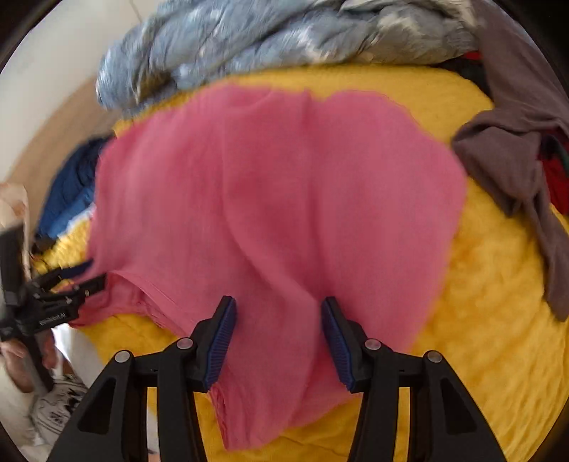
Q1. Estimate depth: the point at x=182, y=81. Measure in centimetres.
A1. I'd estimate 44 cm.

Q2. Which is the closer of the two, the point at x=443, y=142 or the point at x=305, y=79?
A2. Should be the point at x=443, y=142.

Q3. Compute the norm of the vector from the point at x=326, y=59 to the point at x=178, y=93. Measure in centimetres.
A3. Roughly 45 cm in a straight line.

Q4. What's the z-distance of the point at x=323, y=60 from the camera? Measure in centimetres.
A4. The point at x=323, y=60 sits about 29 cm away.

